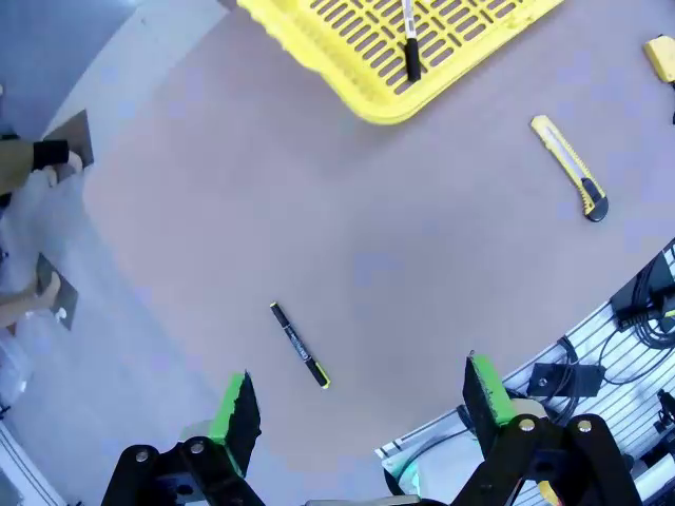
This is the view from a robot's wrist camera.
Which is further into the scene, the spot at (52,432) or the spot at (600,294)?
the spot at (52,432)
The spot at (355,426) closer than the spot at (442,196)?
no
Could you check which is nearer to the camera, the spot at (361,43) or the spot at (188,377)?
the spot at (361,43)
